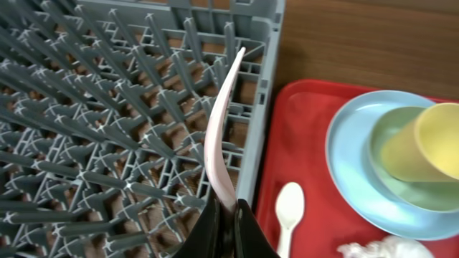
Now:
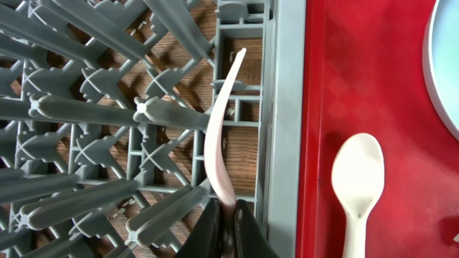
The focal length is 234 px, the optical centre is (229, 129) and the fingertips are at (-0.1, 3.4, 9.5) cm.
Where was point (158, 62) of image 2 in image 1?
[188, 126]
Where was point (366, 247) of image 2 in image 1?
[290, 247]
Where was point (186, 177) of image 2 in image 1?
[193, 193]
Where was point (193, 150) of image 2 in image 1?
[200, 178]
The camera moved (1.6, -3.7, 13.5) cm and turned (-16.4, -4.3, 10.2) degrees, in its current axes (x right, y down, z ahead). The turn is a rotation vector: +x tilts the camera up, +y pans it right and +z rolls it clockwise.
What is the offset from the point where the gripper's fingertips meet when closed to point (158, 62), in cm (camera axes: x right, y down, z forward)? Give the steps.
Same point in image 1: (188, 126)
Lens distortion: small
Corrected for the turn = (188, 126) rotated by (16.4, 4.3, -10.2) degrees = (199, 64)
Disparity in x = 199 - 158 = 41 px
Pixels from centre = 199 - 229 = -30 px
Depth = (focal length * move right - pixels from centre * move ahead) / disparity = (234 * 1.6 - (-30) * 13.5) / 41 = (374.4 - (-405)) / 41 = 779.4 / 41 = 19.0 cm
Right of the camera = (x - centre x) * depth / focal length = (158 - 229) * 19.0 / 234 = -5.8 cm
Down from the camera = (y - centre y) * depth / focal length = (62 - 129) * 19.0 / 234 = -5.4 cm
From the fingertips = (right, down, depth) - fingertips = (-5.8, -5.4, 19.0) - (-0.1, 3.4, 9.5) = (-5.7, -8.8, 9.5) cm
If I closed now, would that point be between the fingertips? no
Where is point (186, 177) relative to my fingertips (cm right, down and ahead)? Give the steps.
Same point in image 1: (193, 193)
Lens distortion: small
Corrected for the turn = (193, 193) rotated by (16.4, 4.3, -10.2) degrees = (217, 128)
Disparity in y = 128 - 177 = -49 px
Pixels from centre = 128 - 129 = -1 px
Depth = (focal length * move down - pixels from centre * move ahead) / disparity = (234 * (-3.7) - (-1) * 13.5) / (-49) = (-865.8 - (-13.5)) / (-49) = -852.3 / (-49) = 17.4 cm
Right of the camera = (x - centre x) * depth / focal length = (186 - 229) * 17.4 / 234 = -3.2 cm
Down from the camera = (y - centre y) * depth / focal length = (177 - 129) * 17.4 / 234 = 3.6 cm
From the fingertips = (right, down, depth) - fingertips = (-3.2, 3.6, 17.4) - (-0.1, 3.4, 9.5) = (-3.1, 0.2, 7.9) cm
If I closed now, would that point be between the fingertips? no
